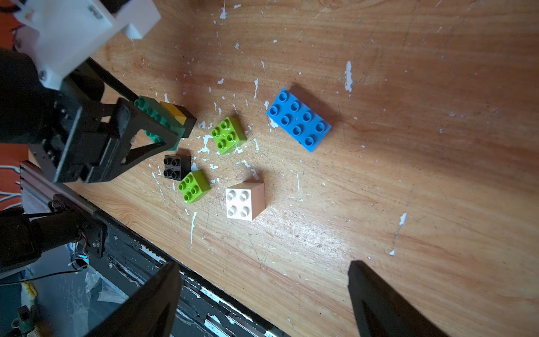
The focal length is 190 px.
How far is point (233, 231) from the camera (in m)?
0.26
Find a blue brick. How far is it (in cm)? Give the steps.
Pixel: (299, 120)
Edge pixels: (273, 101), (321, 139)
Size in pixels = √((321 − 273)² + (139 − 101)²) = 61 px
Physical size ≈ 6.4 cm
Depth = focal length × physical size ÷ size in pixels = 190 × 6.4 ÷ 61 = 19.9 cm
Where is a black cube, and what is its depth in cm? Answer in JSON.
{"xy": [176, 166], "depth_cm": 27.3}
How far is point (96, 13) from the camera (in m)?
0.13
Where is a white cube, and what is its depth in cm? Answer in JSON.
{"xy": [244, 201], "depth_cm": 20.1}
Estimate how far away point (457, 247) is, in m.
0.17
